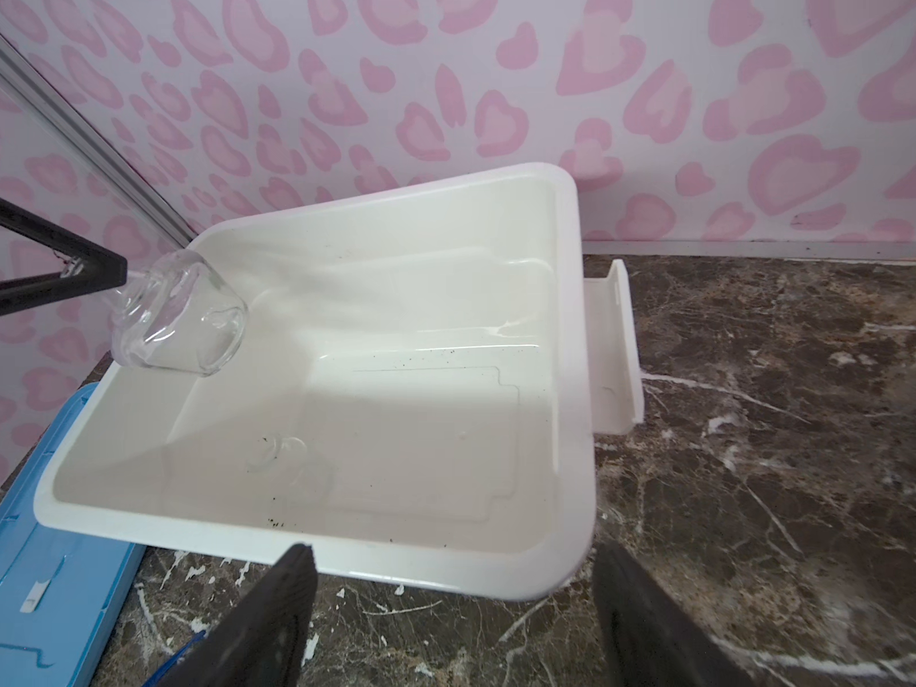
1. Is the large white bin at <387, 435> beyond where the jaws end up after a 10 cm advance along their pointing direction?
yes
2. How much lateral travel brings the tool tip in line with the large white bin at <387, 435>, in centimeters?
5.8 cm to the left
